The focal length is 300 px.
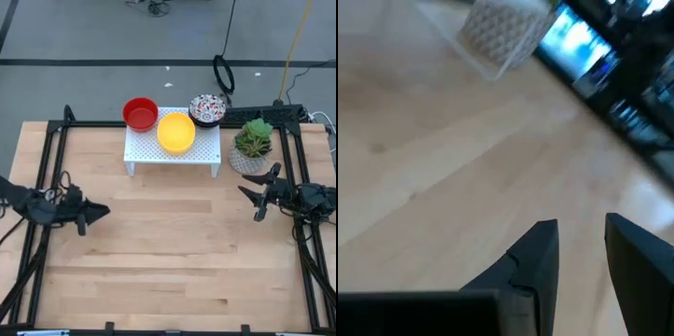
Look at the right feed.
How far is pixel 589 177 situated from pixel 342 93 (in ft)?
1.07

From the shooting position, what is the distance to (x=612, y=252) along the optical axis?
3.59 inches

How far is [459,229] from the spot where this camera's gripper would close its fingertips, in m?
0.16

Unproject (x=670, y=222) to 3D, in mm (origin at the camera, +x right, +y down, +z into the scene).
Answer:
(308, 103, 526)

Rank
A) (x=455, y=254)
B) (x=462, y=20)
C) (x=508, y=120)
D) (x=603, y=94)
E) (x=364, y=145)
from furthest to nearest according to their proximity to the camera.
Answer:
1. (x=603, y=94)
2. (x=462, y=20)
3. (x=508, y=120)
4. (x=364, y=145)
5. (x=455, y=254)

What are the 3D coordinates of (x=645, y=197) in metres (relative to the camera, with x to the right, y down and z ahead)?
(0.262, 0.055, 0.534)

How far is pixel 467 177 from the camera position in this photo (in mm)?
303

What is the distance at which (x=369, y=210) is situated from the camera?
0.735 feet

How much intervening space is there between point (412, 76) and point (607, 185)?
0.32 meters

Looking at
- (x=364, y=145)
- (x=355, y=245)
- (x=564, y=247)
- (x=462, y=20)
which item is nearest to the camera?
(x=355, y=245)

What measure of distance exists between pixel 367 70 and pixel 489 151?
14.6 cm

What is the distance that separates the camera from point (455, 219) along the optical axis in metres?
0.26

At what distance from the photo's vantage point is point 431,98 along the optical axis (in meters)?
0.36

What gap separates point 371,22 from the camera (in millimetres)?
392

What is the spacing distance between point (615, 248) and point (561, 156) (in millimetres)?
366

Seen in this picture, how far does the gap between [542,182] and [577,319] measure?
163 mm

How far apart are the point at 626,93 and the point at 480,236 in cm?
54.2

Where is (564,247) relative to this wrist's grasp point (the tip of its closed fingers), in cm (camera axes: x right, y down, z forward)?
(3.6, 6.4, 20.5)

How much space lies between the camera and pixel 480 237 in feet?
0.86

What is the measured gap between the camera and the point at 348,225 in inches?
8.26

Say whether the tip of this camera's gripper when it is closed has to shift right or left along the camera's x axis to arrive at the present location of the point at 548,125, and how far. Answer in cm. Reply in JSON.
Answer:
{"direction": "right", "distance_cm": 4.5}

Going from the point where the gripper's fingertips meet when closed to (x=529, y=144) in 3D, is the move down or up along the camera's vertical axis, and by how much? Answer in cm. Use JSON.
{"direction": "up", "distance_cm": 5.3}

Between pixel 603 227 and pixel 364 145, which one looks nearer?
pixel 364 145

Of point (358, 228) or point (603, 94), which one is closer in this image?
point (358, 228)

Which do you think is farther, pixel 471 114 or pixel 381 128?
pixel 471 114

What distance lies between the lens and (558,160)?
43.4 centimetres

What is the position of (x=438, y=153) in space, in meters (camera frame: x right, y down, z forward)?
(-0.063, -0.014, 0.302)
